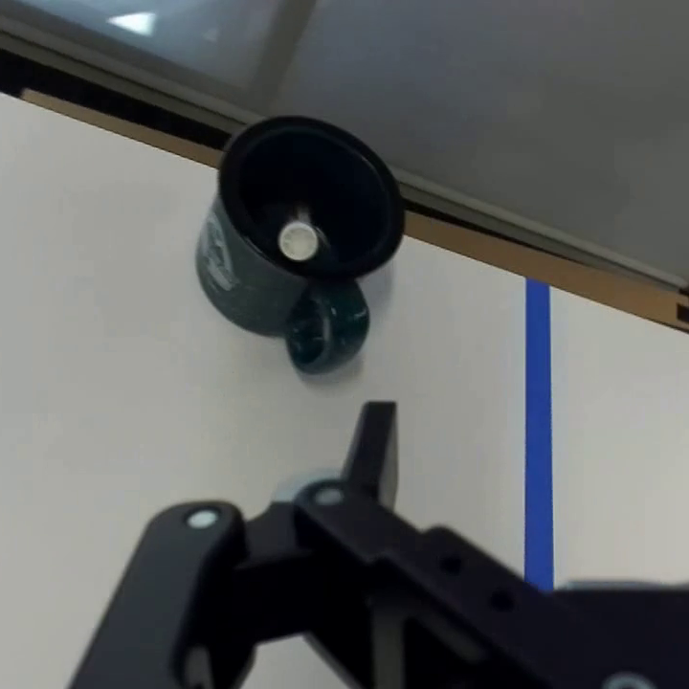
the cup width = 3.6 inches
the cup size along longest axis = 5.1 inches
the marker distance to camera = 13.7 inches
